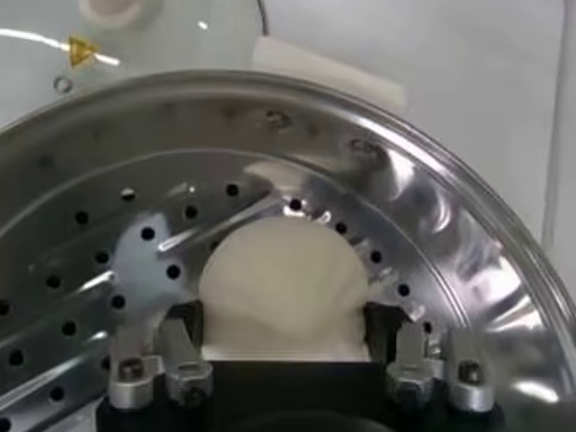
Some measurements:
Of the spot at (201, 174) and the spot at (80, 152), which sits deeper in the scene?
Answer:
The spot at (201, 174)
Depth order question: does the spot at (157, 240) come after the baozi @ (284, 291) going away from the camera? (yes/no)
Answer:
Yes
How far is the spot at (8, 204) from where the picture was taken? Round it.
Answer:
About 0.22 m
Distance from the baozi @ (284, 291) to the spot at (157, 240)? Round it.
Answer:
About 0.07 m
Estimate the camera's range to the spot at (155, 151). Round it.
Answer:
About 0.26 m
Depth of the spot at (532, 321) from the viewer? Round it.
Answer:
About 0.22 m
What's the depth to the spot at (22, 349)? Round it.
Answer:
About 0.23 m
Distance of the spot at (532, 321) relative to the spot at (155, 151)? Round it.
Answer:
About 0.19 m
